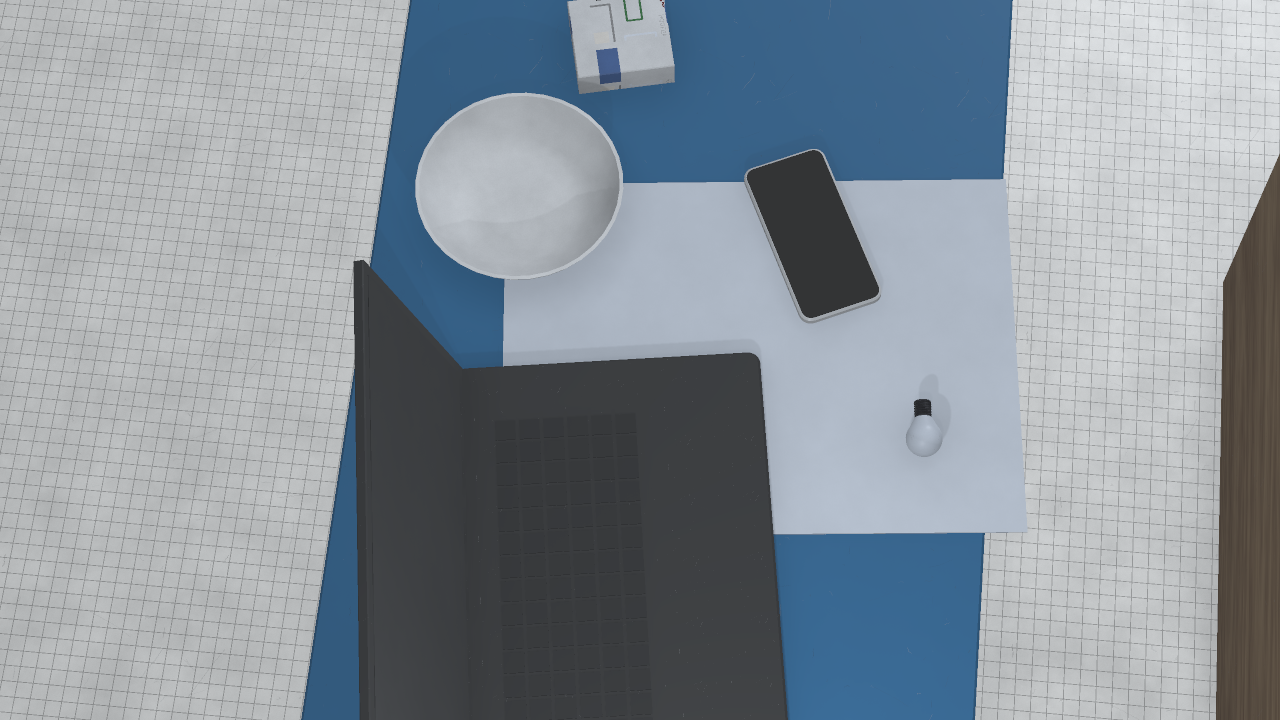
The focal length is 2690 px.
If you stretched a string from the bulb at (923, 431) straight to the phone at (812, 236), how long would it be, in m? Number only. Answer: 0.20
Given the point at (137, 299) and the point at (635, 492), return the one closer to the camera. Answer: point at (635, 492)
i need the depth for the box at (620, 44)
I need it in m. Number only. Answer: 2.23
Camera-to-laptop at (560, 533) range, in m? Number only. Answer: 2.08
Give me the depth of the phone at (812, 236). I need it in m. Number only. Answer: 2.18
If I'm looking through this camera, how far away is the bulb at (923, 431), in m? Number only. Answer: 2.10
From the camera's point of view, is the point at (1260, 205) or the point at (513, 663) farther away? Answer: point at (1260, 205)
